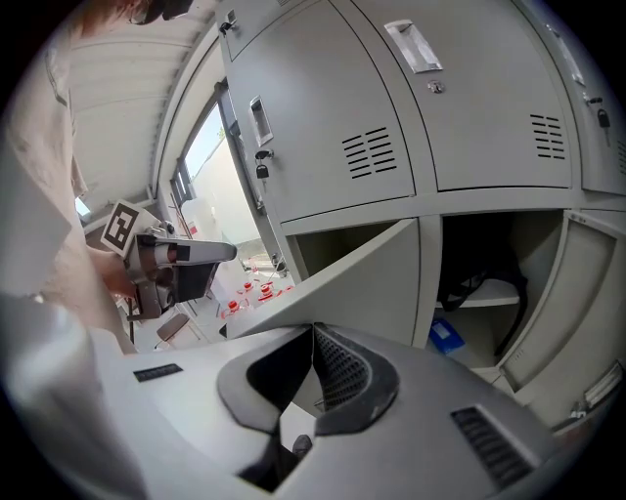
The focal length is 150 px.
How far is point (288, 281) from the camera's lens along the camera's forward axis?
1305 mm

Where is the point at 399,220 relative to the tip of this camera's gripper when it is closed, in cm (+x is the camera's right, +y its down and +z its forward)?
(13.3, -9.6, 9.1)

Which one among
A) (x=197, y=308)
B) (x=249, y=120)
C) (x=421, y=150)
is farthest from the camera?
(x=197, y=308)

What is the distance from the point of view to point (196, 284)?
0.611 ft

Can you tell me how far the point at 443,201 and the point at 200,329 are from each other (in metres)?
1.857

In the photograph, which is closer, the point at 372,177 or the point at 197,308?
the point at 372,177

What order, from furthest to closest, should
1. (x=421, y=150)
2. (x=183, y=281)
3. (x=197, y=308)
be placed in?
1. (x=197, y=308)
2. (x=183, y=281)
3. (x=421, y=150)

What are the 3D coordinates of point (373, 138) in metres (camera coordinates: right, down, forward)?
(0.080, -0.152, 0.164)

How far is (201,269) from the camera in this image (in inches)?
7.28

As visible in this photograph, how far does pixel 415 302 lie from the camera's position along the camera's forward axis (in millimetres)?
226

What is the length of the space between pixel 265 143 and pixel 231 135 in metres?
1.330

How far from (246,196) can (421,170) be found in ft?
4.625

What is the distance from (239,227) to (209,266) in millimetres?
1770

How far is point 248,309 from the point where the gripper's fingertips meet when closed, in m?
1.040

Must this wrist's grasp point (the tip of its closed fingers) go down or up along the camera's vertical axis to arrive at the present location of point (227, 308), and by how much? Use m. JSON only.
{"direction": "down", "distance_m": 0.399}

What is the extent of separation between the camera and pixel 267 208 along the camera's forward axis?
12.34 inches

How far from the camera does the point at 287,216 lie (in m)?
0.295

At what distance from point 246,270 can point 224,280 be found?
0.778m

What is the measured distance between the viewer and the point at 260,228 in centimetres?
143.5

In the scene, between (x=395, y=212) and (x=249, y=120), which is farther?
(x=249, y=120)

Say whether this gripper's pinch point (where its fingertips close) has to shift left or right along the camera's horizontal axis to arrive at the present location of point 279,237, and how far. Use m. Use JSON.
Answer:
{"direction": "left", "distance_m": 0.073}

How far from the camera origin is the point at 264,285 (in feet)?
3.699

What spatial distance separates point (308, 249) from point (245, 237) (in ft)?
5.386

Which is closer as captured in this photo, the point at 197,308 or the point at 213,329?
the point at 213,329

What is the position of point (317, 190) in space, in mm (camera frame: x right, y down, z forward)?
(6, -100, 240)

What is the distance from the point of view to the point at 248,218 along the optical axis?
156.4 cm

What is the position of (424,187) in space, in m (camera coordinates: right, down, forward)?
(0.147, -0.082, 0.160)
